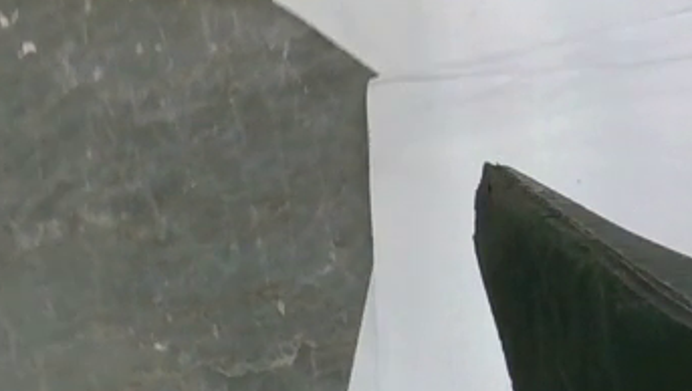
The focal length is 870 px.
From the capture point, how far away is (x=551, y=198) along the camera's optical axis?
130mm

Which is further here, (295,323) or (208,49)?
(208,49)

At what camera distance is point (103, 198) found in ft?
1.407

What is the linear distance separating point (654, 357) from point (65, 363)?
0.360 metres

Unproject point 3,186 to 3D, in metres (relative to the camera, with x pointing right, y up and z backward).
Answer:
(-0.178, 0.004, -0.436)

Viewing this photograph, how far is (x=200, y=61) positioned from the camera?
0.443 m

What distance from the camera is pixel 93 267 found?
421mm

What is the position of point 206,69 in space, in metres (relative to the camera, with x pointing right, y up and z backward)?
(-0.072, 0.065, -0.441)

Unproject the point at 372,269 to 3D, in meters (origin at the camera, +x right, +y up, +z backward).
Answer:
(0.010, -0.033, -0.408)

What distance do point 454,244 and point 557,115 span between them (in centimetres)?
7.7

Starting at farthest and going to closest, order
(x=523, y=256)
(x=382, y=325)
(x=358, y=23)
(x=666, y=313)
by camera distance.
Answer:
(x=358, y=23), (x=382, y=325), (x=523, y=256), (x=666, y=313)

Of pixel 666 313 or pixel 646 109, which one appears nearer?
pixel 666 313

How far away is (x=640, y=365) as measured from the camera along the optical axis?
0.098 meters

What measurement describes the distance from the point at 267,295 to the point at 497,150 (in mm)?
125

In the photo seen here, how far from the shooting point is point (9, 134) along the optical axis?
44.3 cm

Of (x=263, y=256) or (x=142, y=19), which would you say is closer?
(x=263, y=256)

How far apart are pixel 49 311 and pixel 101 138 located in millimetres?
90

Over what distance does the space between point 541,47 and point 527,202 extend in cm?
30.9

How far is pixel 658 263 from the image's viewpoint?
0.348ft

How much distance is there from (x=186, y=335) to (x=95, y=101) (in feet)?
0.429

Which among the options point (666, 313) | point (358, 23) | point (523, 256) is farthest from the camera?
point (358, 23)

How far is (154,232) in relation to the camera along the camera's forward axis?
1.386 ft

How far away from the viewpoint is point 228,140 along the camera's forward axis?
0.430 meters
